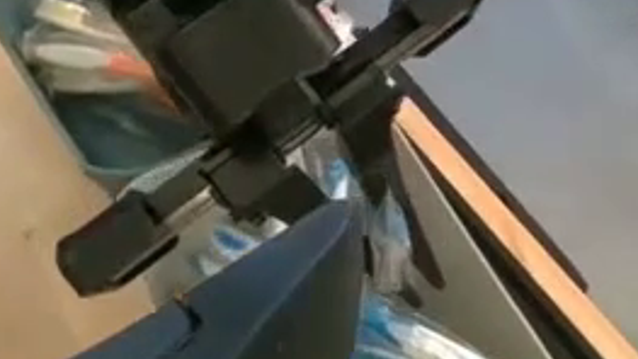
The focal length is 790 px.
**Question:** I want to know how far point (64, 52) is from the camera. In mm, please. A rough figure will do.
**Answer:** 491

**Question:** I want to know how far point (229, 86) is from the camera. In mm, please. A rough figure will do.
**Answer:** 291

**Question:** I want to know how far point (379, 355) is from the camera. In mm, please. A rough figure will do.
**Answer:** 353

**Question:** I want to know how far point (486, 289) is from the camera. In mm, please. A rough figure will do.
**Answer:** 343

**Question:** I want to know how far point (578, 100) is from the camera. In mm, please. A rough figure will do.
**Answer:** 1574

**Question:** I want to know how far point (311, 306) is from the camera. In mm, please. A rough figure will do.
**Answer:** 85

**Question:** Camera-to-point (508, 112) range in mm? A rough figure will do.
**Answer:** 1572

